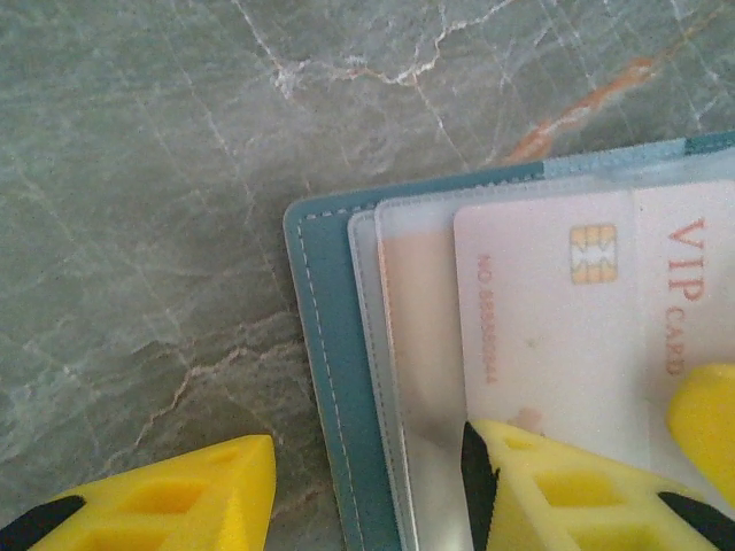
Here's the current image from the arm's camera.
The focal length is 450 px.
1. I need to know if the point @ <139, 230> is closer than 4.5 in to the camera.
Yes.
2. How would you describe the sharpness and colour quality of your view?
The image is somewhat soft and grainy, with slightly washed-out colours.
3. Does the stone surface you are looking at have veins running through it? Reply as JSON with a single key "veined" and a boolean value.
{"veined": true}
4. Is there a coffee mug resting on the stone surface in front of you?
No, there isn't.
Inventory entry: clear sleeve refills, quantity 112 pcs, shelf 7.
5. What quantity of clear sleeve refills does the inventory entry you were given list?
112 pcs
